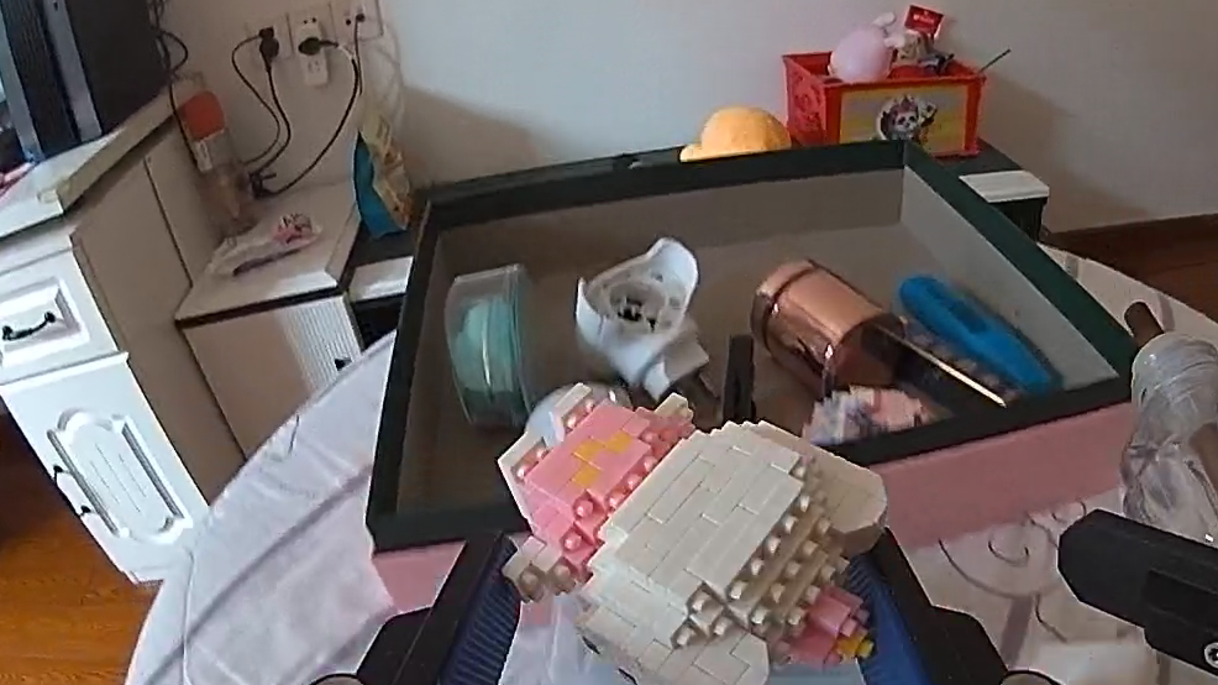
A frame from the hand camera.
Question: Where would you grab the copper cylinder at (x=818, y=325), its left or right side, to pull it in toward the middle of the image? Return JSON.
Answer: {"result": "left"}

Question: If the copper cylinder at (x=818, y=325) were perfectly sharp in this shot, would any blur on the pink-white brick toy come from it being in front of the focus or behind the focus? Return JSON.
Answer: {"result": "in front of the focus"}

